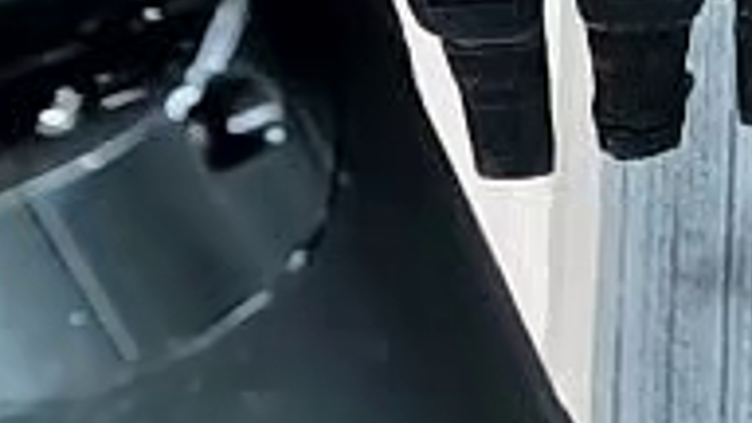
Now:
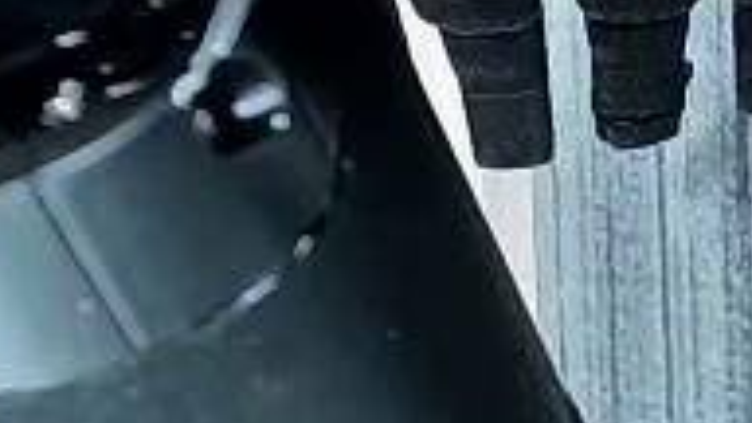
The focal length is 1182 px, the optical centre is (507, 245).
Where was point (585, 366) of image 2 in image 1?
[640, 362]
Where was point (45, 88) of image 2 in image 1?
on the gripper
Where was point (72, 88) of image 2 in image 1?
on the gripper
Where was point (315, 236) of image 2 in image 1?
on the gripper
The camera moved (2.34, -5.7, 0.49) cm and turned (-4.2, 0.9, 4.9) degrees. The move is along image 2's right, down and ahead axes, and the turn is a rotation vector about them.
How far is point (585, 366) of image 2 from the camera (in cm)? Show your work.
In image 1: (640, 362)
Lens distortion: small
Without the rotation = (640, 362) rotated by (4.2, -0.9, -4.9) degrees = (626, 264)
Disparity in y = 264 - 366 = -102 px
Pixels from centre = 264 - 245 = 19 px
Depth = (focal length * move down - pixels from centre * move ahead) / disparity = (1182 * (-5.7) - 19 * 0.49) / (-102) = (-6737.4 - 9.31) / (-102) = -6746.71 / (-102) = 66.1 cm
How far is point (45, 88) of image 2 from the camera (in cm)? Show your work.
In image 1: it moves with the camera, so can't triangulate
Depth ≈ 6.1 cm
